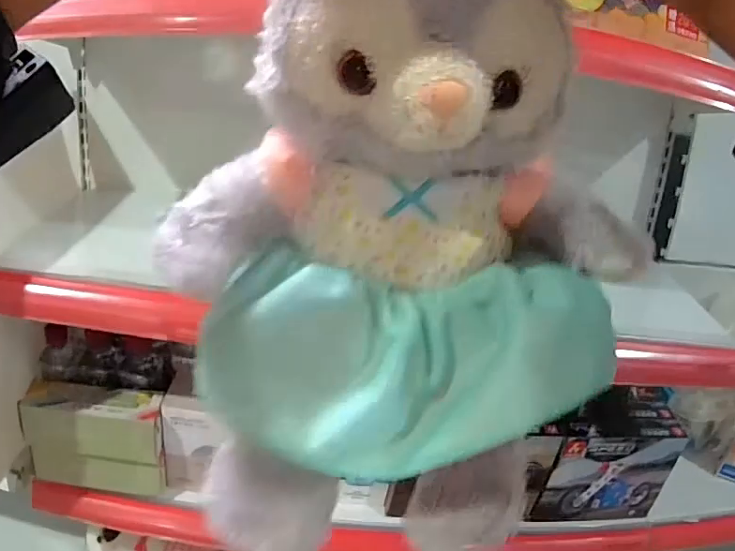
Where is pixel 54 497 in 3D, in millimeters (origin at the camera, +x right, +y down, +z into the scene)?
(-413, 308, 656)

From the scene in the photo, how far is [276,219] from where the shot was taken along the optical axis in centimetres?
26.5

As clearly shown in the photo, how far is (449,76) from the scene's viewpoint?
0.190 meters

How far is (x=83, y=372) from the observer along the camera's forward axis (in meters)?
0.666

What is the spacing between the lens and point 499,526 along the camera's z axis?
0.923ft

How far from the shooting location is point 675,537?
742mm

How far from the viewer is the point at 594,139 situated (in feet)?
2.652

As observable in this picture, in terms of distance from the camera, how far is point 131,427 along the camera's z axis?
0.609 meters

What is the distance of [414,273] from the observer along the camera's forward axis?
25.1cm

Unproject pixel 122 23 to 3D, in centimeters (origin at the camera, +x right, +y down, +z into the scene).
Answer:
(-32.9, -35.5, 69.5)

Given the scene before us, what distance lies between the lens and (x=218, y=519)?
0.838 ft

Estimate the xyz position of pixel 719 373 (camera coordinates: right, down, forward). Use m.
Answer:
(0.432, 0.114, 0.595)
